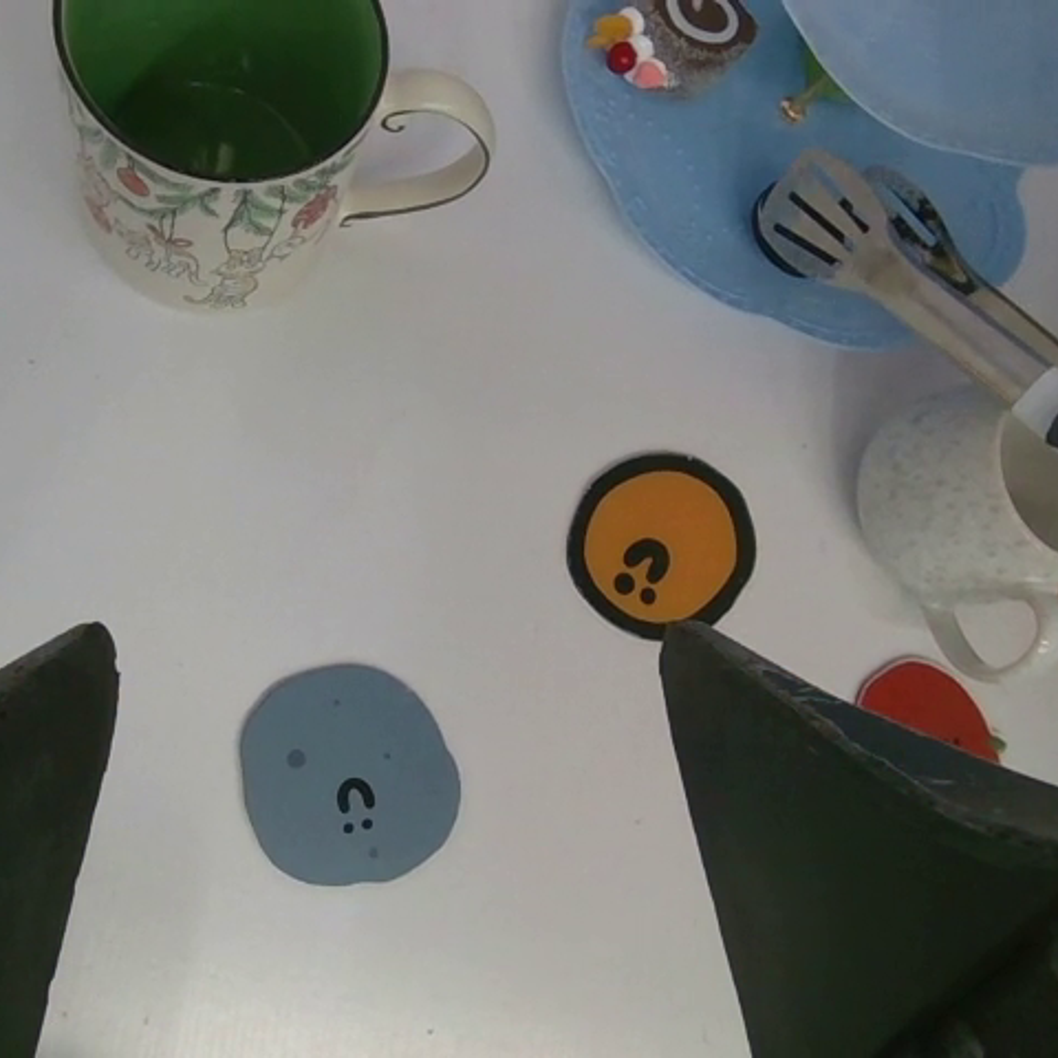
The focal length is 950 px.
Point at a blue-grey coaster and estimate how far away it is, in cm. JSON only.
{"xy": [344, 761], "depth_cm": 36.9}
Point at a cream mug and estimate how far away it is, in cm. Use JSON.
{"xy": [995, 527], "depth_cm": 36.8}
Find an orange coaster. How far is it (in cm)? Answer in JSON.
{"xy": [664, 549], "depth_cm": 41.6}
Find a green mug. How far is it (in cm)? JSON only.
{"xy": [234, 93], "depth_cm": 38.4}
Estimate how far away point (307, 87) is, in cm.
35.8
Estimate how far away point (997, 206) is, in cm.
47.7
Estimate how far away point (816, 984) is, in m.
0.096
